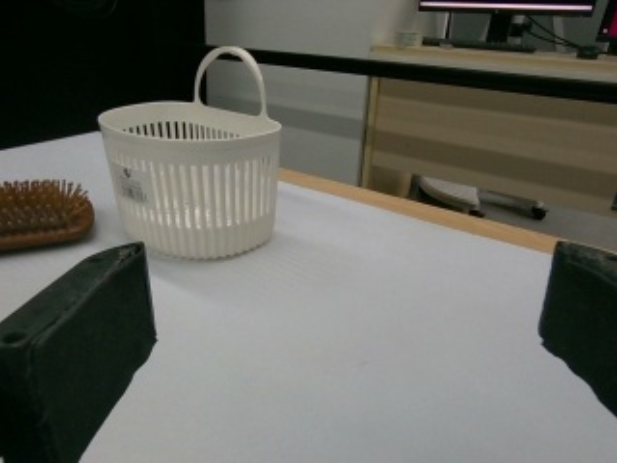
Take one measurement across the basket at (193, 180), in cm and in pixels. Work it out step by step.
True size ≈ 13.6 cm
Edge pixels: (113, 180), (279, 138)
Apparent size = √((279 - 113)² + (180 - 138)²) = 171 px
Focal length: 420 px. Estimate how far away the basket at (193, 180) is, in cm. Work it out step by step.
Distance = focal length × true size / apparent size = 420 × 13.6 / 171 = 33.4 cm
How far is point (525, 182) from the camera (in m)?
1.342
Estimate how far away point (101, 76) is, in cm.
148.9
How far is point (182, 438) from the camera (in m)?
0.194
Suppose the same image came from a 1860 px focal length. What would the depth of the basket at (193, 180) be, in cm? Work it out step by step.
Distance = focal length × true size / apparent size = 1860 × 13.6 / 171 = 147.9 cm
